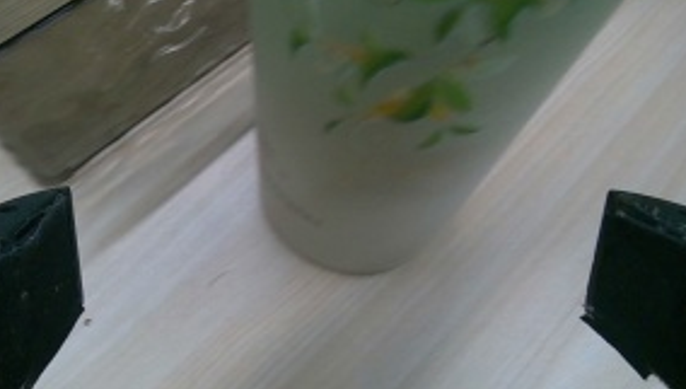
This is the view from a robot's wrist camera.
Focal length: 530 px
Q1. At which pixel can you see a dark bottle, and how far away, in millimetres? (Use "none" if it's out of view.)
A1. none

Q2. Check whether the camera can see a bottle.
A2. Yes

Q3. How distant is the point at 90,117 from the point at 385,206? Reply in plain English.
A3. That's roughly 121 millimetres.

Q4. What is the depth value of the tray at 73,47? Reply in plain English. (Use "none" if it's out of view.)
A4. 161 millimetres or so.

